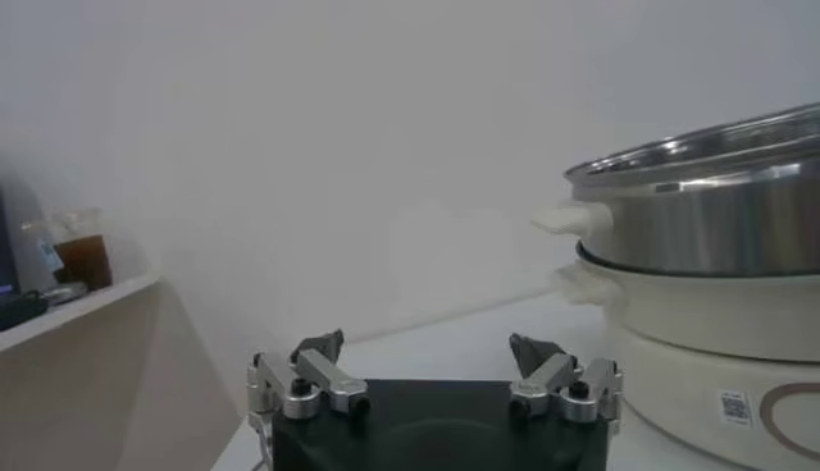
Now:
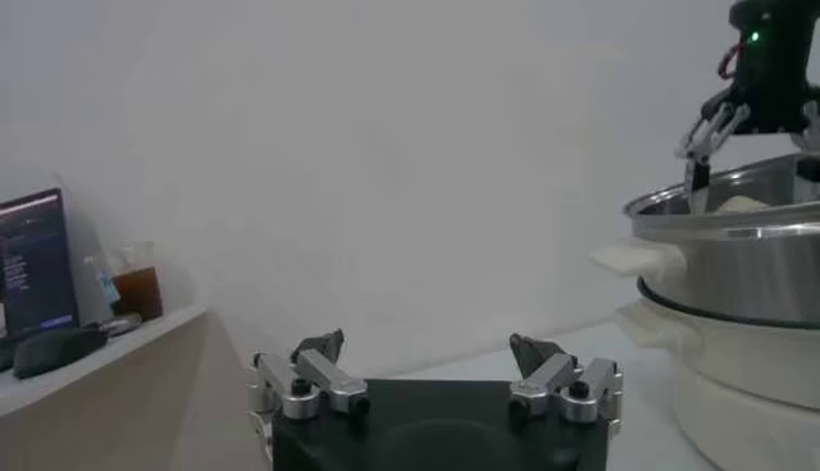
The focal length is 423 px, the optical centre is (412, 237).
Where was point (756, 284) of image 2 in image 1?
[672, 238]
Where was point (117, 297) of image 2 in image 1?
[60, 265]
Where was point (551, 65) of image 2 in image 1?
[508, 35]
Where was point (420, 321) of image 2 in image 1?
[378, 291]
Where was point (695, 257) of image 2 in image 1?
[621, 214]
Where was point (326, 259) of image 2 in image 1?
[282, 228]
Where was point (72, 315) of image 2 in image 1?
[12, 284]
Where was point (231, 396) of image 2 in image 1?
[187, 366]
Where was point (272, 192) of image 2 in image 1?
[225, 159]
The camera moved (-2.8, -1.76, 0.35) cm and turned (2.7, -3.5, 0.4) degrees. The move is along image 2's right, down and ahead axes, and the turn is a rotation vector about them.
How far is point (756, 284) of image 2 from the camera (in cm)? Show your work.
Match in image 1: (672, 238)
Lens distortion: small
Without the rotation = (672, 238) rotated by (-2.7, 3.5, -0.4) degrees = (709, 256)
Shift in x = 709 - 756 = -47 px
Pixels from centre = 709 - 412 = 297 px
Depth = (focal length · move right - pixels from centre · move ahead) / shift = (423 · (-2.8) - 297 · 0.35) / (-47) = (-1184.4 - 103.95) / (-47) = -1288.35 / (-47) = 27.4 cm
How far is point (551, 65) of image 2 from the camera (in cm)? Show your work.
Match in image 1: (508, 35)
Lens distortion: small
Without the rotation = (508, 35) rotated by (-2.7, 3.5, -0.4) degrees = (532, 55)
Shift in x = 532 - 551 = -19 px
Pixels from centre = 532 - 412 = 120 px
Depth = (focal length · move right - pixels from centre · move ahead) / shift = (423 · (-2.8) - 120 · 0.35) / (-19) = (-1184.4 - 42) / (-19) = -1226.4 / (-19) = 64.5 cm
